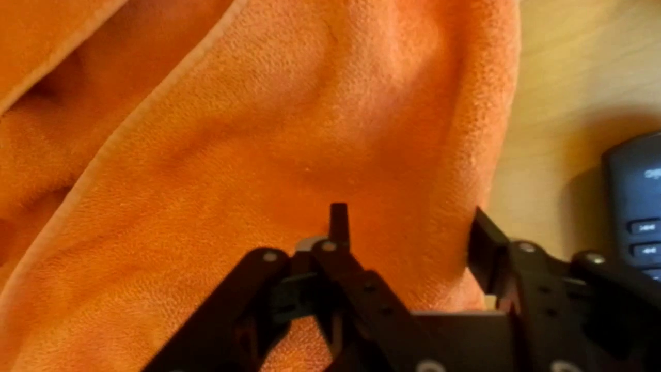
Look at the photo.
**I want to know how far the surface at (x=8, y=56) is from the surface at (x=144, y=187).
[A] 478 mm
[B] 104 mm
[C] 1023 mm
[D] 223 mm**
B

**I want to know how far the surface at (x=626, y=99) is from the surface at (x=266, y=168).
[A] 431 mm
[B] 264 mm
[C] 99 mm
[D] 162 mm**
D

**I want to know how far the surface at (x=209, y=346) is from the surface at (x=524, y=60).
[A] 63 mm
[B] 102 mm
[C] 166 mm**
C

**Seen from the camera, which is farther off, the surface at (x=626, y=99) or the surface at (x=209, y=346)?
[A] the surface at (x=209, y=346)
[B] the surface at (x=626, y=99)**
B

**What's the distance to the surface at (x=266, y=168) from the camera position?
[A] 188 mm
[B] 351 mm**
A

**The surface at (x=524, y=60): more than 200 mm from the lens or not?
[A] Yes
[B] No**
B

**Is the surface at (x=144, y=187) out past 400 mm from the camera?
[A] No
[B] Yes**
A

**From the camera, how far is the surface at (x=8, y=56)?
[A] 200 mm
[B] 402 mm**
A

